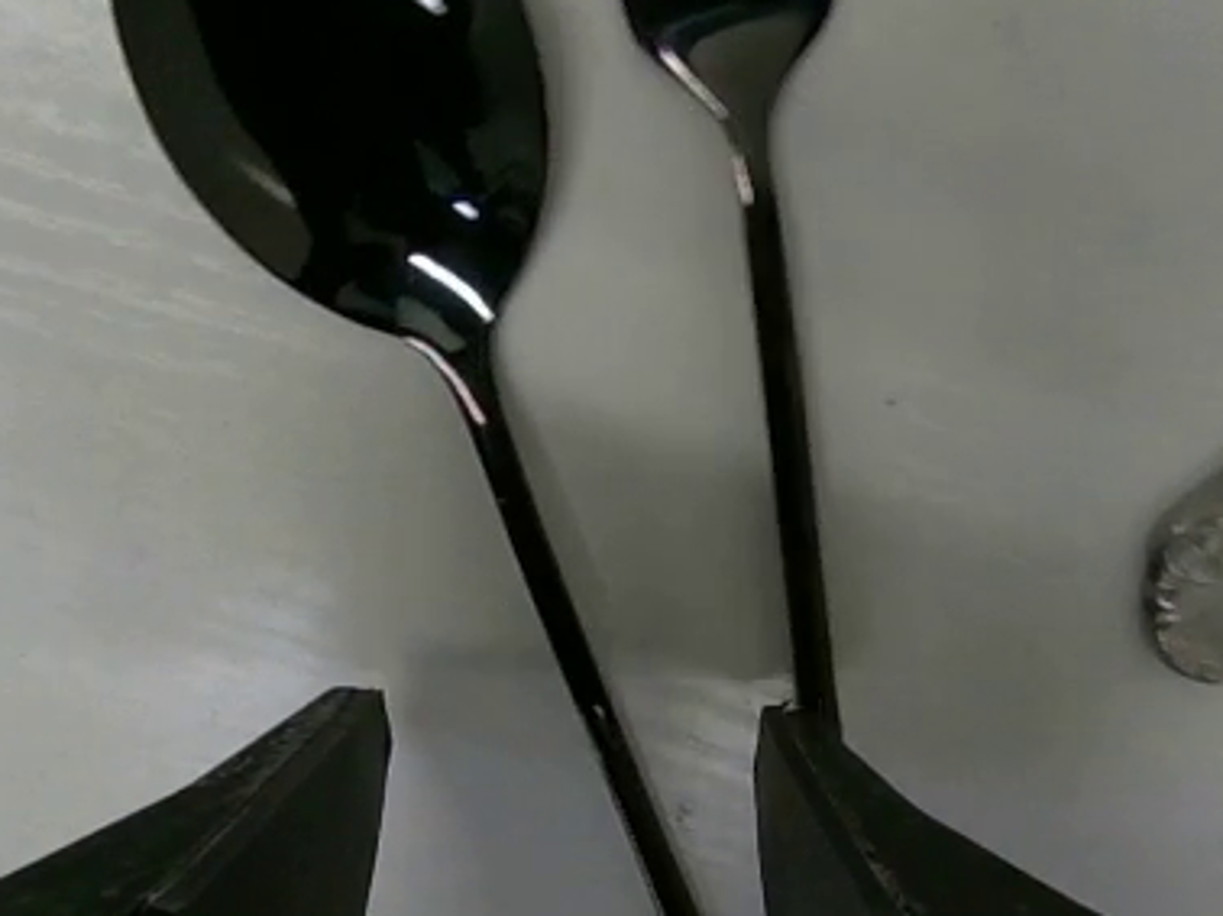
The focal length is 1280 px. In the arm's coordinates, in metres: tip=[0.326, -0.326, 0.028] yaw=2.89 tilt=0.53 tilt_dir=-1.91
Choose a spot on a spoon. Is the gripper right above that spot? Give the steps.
Spoon: at (321, 11)
Going straight down, the gripper lands at: (559, 689)
Error right in the picture ~ -0.021 m
Error up in the picture ~ 0.076 m
Picture right, in the arm's axes = (cos(yaw), sin(yaw)) = (cos(2.89), sin(2.89)) = (-0.969, 0.249)
Picture up, in the arm's axes = (-sin(yaw), cos(yaw)) = (-0.249, -0.969)
Move = error right * picture right + error up * picture up = -0.021 * (-0.969, 0.249) + 0.076 * (-0.249, -0.969) = (0.001, -0.079) m
Goal = tip + move = (0.326, -0.326) + (0.001, -0.079) = (0.327, -0.405) m
Length of the move = sqrt(0.001**2 + (-0.079)**2) = 0.079 m
Lined up (within 0.02 m)? 0.079 >= 0.02, so no
